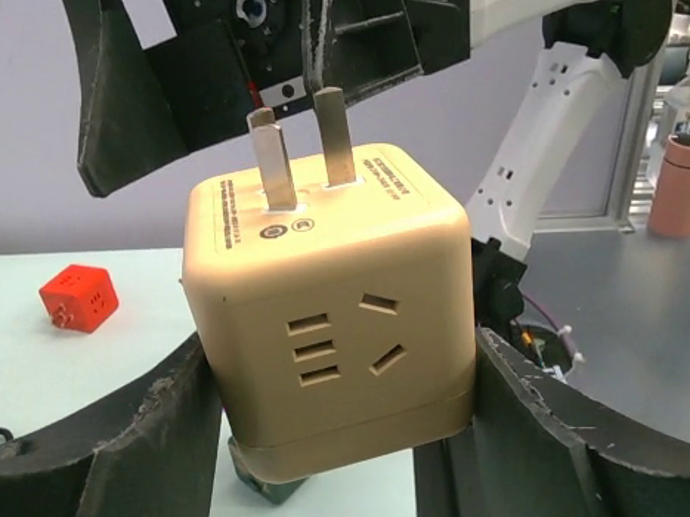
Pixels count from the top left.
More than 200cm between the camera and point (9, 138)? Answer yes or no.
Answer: no
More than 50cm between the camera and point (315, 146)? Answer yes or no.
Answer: yes
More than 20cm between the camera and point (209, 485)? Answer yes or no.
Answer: no
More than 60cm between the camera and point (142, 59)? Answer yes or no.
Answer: no
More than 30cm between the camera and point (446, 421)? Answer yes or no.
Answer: no
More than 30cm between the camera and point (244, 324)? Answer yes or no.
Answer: no
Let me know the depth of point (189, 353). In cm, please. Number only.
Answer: 12.3
